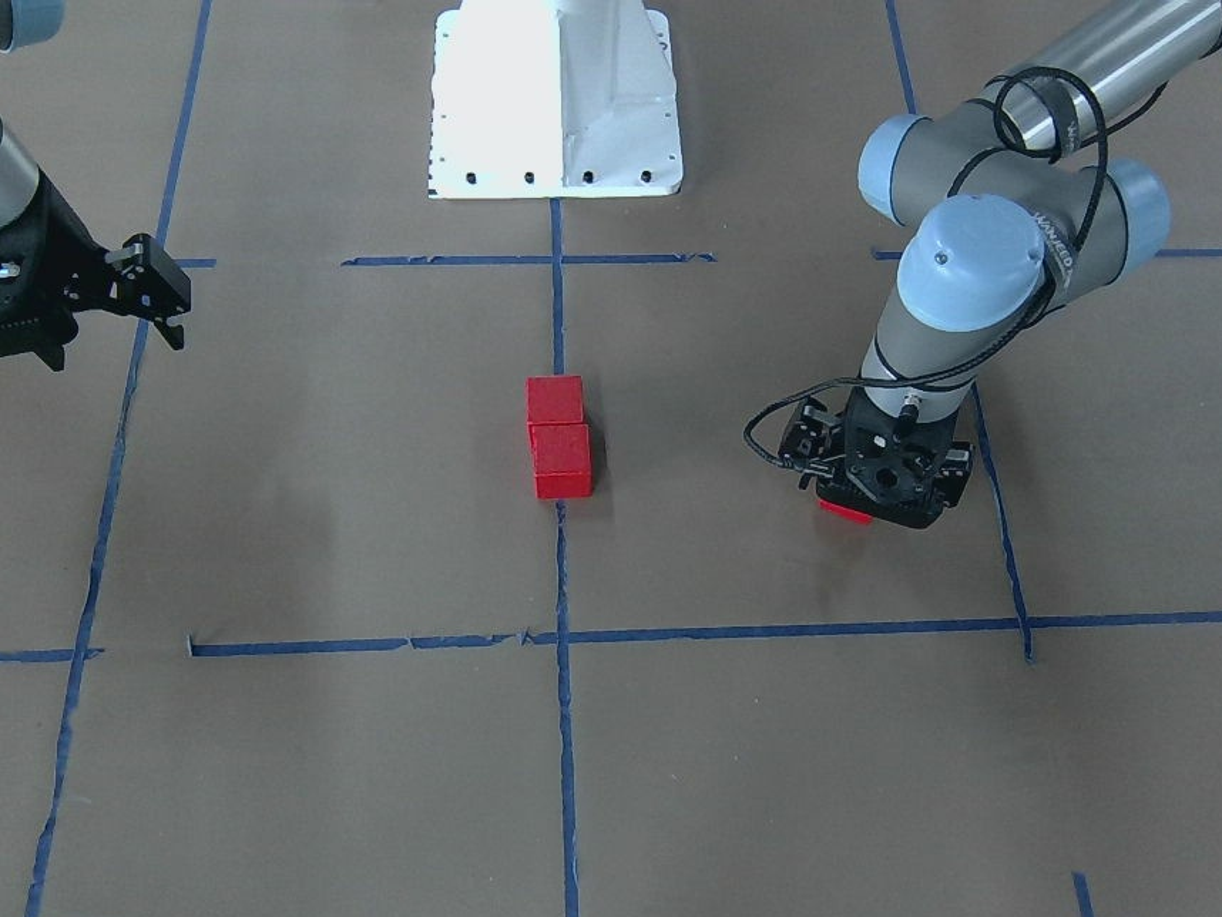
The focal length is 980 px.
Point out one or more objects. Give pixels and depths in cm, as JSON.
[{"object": "red block", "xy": [563, 456], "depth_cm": 84.8}, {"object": "red block from side", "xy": [550, 399], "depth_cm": 87.2}]
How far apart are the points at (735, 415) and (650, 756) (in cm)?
33.1
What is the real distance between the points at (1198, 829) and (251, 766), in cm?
76.0
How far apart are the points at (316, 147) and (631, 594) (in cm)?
60.1
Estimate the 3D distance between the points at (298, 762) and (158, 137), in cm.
68.5
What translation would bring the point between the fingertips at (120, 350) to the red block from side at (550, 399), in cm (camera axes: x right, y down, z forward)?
32.1, 2.3, 11.7
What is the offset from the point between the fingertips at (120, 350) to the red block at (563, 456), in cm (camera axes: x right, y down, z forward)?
33.4, 7.5, 9.3
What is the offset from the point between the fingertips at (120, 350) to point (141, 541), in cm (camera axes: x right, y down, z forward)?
-3.2, 14.9, 9.8
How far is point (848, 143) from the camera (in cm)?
107.6
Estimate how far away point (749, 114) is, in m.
1.090
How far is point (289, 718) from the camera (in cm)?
80.0
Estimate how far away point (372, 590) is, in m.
0.844
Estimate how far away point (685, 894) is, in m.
0.756
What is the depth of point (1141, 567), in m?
0.884
